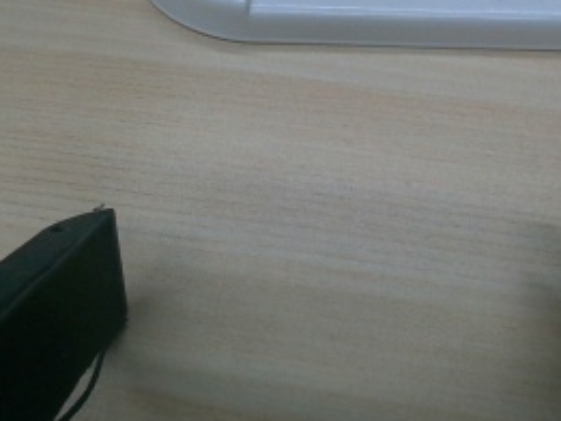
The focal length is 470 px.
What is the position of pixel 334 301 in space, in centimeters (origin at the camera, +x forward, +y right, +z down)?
(9.8, 1.1, 1.9)

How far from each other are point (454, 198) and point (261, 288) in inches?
1.94

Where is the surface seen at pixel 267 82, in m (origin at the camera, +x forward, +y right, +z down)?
(0.124, -0.003, -0.034)

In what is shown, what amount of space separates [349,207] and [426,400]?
0.142ft

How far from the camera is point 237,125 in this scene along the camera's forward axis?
119 millimetres

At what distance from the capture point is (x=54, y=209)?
0.363 feet

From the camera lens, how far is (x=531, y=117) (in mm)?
116

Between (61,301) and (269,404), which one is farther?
(269,404)

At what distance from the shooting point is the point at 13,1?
14.2 centimetres

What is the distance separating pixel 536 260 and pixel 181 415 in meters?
0.080

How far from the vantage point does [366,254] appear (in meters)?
0.102

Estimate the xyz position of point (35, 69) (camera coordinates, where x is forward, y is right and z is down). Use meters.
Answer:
(0.130, -0.067, -0.039)

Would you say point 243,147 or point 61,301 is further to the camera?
point 243,147

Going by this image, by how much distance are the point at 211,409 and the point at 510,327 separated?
0.062m

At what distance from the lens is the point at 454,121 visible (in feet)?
0.383

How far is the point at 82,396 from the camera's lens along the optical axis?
0.092 metres

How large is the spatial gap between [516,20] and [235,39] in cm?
7.6

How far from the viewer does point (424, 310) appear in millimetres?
97

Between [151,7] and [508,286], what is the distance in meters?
0.123

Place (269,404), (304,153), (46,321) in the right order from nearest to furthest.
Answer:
(46,321), (269,404), (304,153)

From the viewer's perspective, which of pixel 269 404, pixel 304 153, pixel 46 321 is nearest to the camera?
pixel 46 321

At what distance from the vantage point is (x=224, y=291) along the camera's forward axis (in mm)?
100
